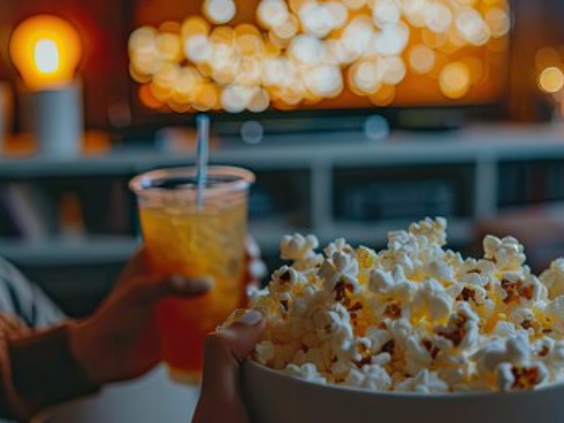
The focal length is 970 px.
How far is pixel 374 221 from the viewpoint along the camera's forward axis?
9.12 ft

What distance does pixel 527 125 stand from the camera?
3126mm

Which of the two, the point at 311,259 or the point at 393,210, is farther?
the point at 393,210

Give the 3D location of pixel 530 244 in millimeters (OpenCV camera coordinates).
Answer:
(486, 65, 1885)

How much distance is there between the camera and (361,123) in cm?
286

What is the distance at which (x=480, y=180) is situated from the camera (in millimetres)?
2763

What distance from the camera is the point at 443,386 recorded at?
0.52 meters

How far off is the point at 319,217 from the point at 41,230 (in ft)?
2.56

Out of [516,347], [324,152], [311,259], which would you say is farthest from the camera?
[324,152]

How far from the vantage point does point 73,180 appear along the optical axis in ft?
9.42

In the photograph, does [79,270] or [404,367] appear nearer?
[404,367]

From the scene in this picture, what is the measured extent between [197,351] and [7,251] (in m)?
1.80

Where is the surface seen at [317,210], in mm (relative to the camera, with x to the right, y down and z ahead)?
(100, -2, 2733)

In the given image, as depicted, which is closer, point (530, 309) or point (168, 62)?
point (530, 309)

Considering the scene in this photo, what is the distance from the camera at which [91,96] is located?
9.87 ft

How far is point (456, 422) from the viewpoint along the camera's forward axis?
0.51m

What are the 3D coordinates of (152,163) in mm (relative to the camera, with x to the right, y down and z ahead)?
(-350, -129, 2628)

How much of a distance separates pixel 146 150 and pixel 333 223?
57 centimetres

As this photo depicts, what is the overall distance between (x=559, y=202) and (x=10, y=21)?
174cm

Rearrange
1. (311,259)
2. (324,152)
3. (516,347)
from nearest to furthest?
1. (516,347)
2. (311,259)
3. (324,152)

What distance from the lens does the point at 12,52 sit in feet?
9.49

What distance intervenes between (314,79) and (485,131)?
605 mm

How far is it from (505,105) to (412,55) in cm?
50
